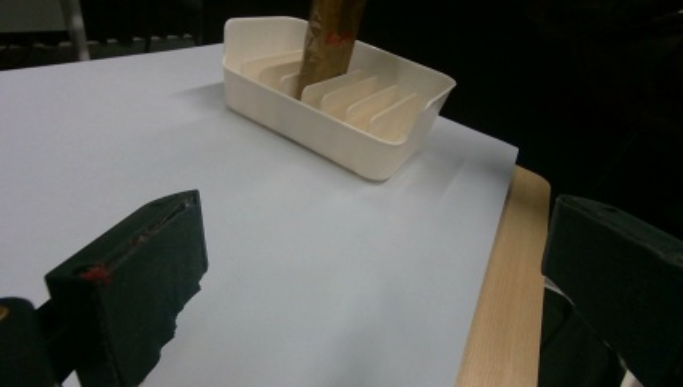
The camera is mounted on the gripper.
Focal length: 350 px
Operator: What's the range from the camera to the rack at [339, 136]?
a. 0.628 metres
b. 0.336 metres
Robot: b
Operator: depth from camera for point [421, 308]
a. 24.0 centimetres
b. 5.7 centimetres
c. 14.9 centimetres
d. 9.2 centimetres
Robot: a
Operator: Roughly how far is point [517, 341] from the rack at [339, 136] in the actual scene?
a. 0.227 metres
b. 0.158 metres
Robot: a
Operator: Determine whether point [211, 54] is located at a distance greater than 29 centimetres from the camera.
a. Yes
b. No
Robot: a
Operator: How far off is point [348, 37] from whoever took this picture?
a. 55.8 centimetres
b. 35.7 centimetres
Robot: b
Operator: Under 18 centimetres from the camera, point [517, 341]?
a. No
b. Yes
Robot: a
